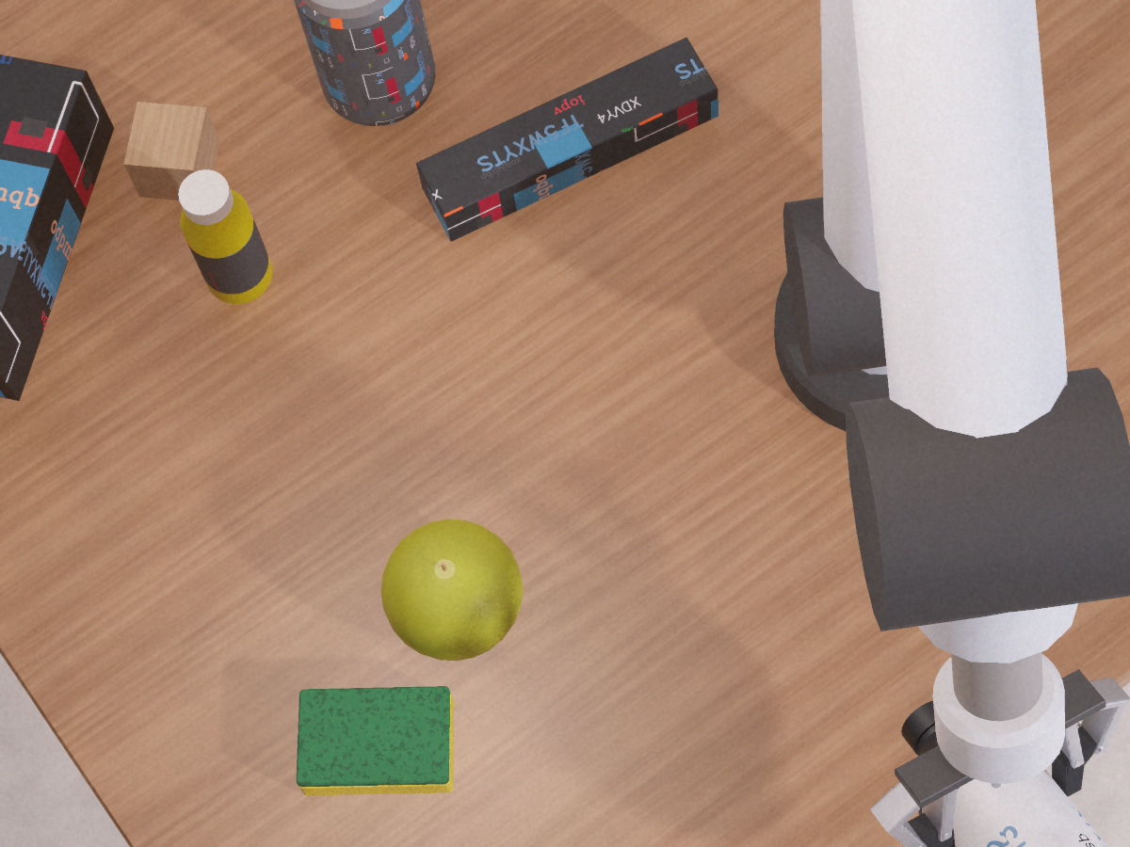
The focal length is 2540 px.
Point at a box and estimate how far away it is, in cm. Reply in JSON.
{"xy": [569, 138], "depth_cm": 157.7}
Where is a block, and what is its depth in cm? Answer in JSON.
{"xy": [169, 148], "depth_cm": 158.5}
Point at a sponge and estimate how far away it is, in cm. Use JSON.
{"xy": [376, 741], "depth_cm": 145.1}
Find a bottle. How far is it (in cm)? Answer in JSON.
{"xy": [223, 238], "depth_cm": 151.4}
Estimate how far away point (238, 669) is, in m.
1.501
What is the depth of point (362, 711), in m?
1.458
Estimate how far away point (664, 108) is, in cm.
158.1
